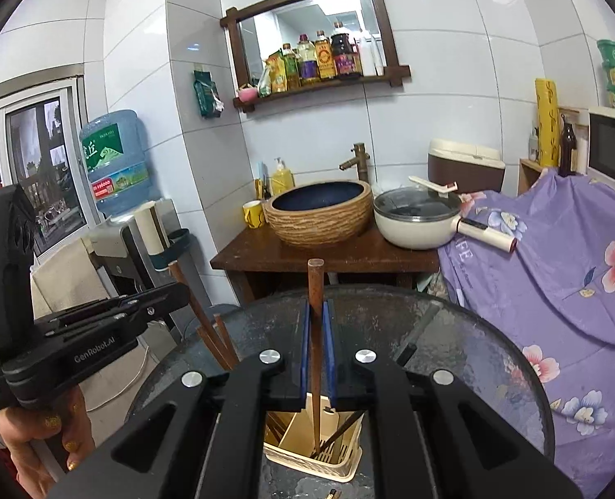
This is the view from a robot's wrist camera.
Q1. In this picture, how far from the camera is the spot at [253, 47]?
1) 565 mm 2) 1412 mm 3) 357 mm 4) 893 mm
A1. 4

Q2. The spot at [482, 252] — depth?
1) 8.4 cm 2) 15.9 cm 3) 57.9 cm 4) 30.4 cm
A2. 3

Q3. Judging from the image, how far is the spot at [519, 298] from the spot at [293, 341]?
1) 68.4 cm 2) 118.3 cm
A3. 1

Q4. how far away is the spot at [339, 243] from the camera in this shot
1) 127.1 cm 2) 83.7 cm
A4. 2

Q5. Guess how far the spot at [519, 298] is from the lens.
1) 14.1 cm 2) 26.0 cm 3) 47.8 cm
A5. 3

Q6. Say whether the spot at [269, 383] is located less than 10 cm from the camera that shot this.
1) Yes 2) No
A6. 1

